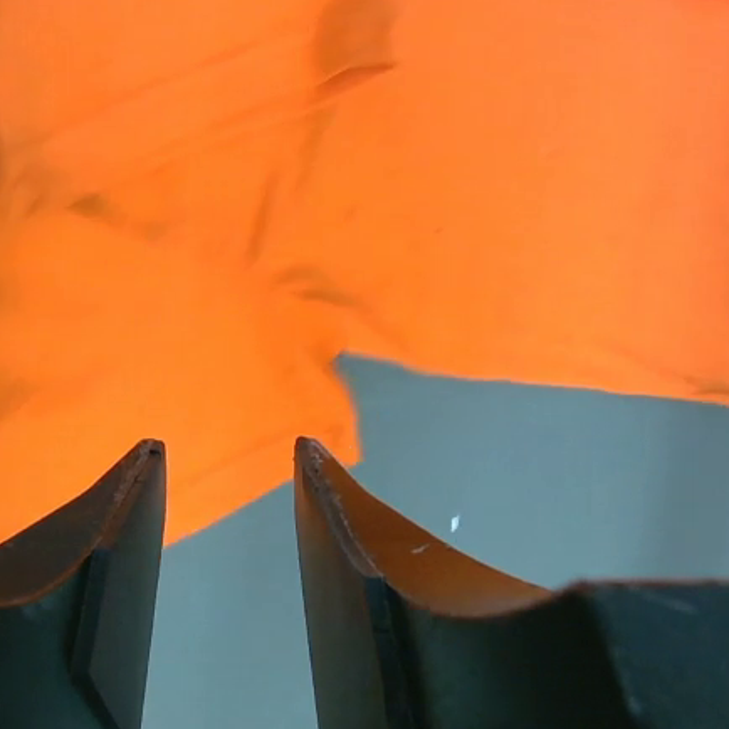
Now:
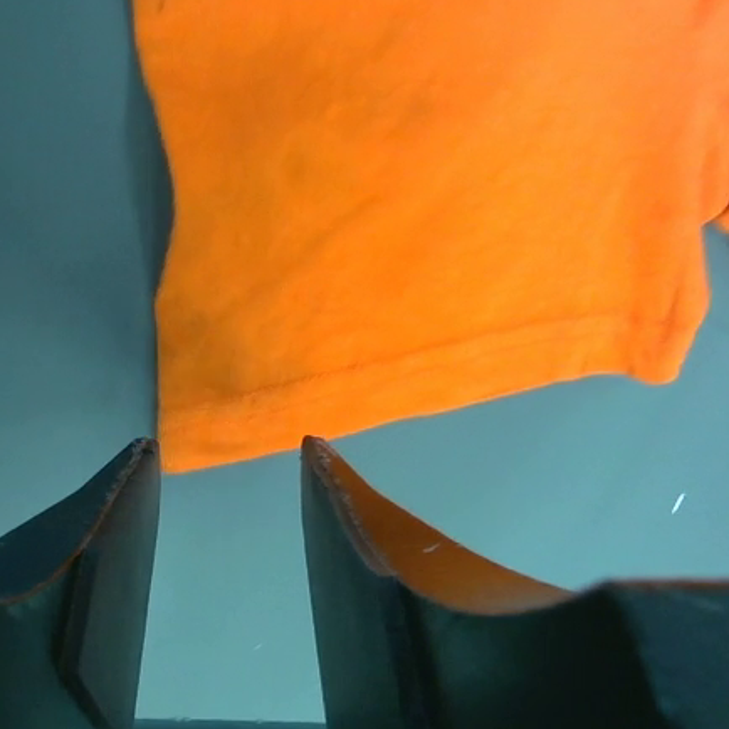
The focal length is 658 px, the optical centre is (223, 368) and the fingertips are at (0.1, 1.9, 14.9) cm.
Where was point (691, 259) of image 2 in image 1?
[323, 388]
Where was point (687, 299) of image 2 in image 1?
[336, 409]
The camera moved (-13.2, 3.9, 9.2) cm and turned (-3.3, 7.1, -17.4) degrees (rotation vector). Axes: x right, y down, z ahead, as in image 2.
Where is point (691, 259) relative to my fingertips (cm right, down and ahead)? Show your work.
In image 1: (323, 388)
Lens distortion: small
Without the rotation = (323, 388) rotated by (3.3, -7.1, 17.4) degrees = (237, 367)
Shift in x = 237 - 691 = -454 px
Pixels from centre = 237 - 223 = 14 px
Depth = (focal length · move right - pixels from centre · move ahead) / shift = (658 · (-13.2) - 14 · 9.2) / (-454) = (-8685.6 - 128.8) / (-454) = -8814.4 / (-454) = 19.4 cm
Right of the camera ≈ 14.0 cm
Down from the camera ≈ -3.3 cm
From the fingertips = (right, down, depth) - fingertips = (14.0, -3.3, 19.4) - (0.1, 1.9, 14.9) = (13.9, -5.2, 4.5) cm
Between the fingers? no
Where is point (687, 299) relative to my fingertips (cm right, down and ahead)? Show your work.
In image 1: (336, 409)
Lens distortion: small
Without the rotation = (336, 409) rotated by (3.3, -7.1, 17.4) degrees = (243, 391)
Shift in x = 243 - 687 = -444 px
Pixels from centre = 243 - 223 = 20 px
Depth = (focal length · move right - pixels from centre · move ahead) / shift = (658 · (-13.2) - 20 · 9.2) / (-444) = (-8685.6 - 184) / (-444) = -8869.6 / (-444) = 20.0 cm
Right of the camera ≈ 14.3 cm
Down from the camera ≈ -2.1 cm
From the fingertips = (right, down, depth) - fingertips = (14.3, -2.1, 20.0) - (0.1, 1.9, 14.9) = (14.2, -4.0, 5.1) cm
Between the fingers? no
